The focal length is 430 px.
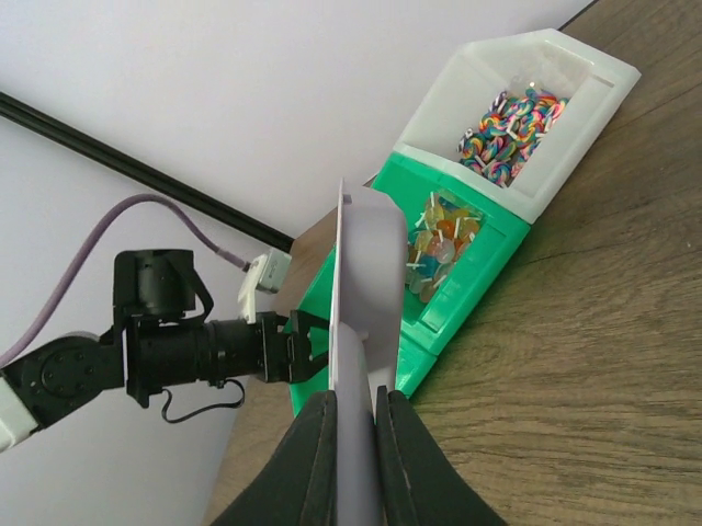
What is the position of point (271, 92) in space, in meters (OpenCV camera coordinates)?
(-0.113, -0.248, 0.621)

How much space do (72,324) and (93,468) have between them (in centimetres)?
23.3

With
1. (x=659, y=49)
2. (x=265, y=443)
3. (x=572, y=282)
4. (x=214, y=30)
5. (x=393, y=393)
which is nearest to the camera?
(x=393, y=393)

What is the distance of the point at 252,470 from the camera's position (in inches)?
23.44

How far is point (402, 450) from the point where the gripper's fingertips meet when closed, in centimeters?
3.0

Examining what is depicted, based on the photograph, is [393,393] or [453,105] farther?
[453,105]

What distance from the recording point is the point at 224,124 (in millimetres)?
700

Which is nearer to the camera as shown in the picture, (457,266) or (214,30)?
(457,266)

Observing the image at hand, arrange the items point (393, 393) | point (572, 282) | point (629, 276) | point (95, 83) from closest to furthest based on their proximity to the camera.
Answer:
point (393, 393) < point (629, 276) < point (572, 282) < point (95, 83)

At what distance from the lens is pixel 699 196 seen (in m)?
0.242

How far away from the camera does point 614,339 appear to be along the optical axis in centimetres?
24.8

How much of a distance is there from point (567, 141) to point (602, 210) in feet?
0.189

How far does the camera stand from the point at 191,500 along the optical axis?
0.720 m

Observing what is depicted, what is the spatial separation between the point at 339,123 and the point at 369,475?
2.054 ft

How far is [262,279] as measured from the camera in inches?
16.81

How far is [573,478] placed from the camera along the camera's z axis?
23.4cm

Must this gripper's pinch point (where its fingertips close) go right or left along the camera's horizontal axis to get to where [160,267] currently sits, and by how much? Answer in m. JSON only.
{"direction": "left", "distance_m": 0.169}

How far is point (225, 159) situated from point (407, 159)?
0.479 m

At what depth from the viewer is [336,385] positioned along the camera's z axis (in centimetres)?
9.4

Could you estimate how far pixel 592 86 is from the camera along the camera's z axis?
1.001ft

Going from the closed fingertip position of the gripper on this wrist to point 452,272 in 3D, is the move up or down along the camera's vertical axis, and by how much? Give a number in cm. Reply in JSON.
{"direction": "up", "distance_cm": 2.7}

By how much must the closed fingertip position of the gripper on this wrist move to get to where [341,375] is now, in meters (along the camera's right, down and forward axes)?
(-0.003, -0.009, 0.002)

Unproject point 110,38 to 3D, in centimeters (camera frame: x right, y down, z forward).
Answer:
(-33.7, -31.7, 59.8)

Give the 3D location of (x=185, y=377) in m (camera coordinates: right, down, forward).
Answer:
(-0.147, 0.104, 0.385)

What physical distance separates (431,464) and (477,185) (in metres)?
0.288

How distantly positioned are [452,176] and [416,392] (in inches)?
7.37

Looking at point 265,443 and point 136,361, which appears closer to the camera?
point 136,361
